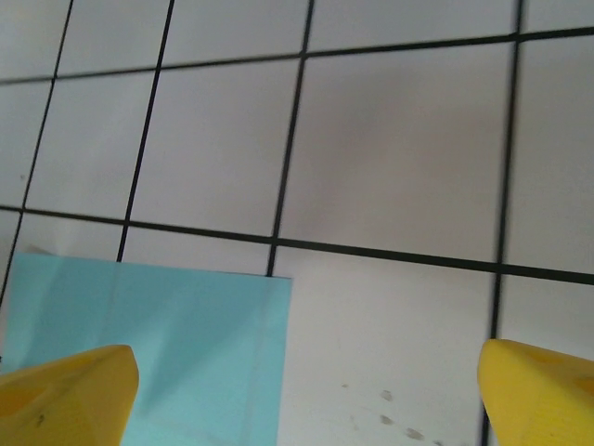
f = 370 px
what sideways move puts the gripper in line with the sheet at (186, 353)? Roughly is fine.
Left by 60 millimetres
How much farther forward along the tool axis is the sheet at (186, 353) than the fingertips? Roughly is fine.
Roughly 73 millimetres
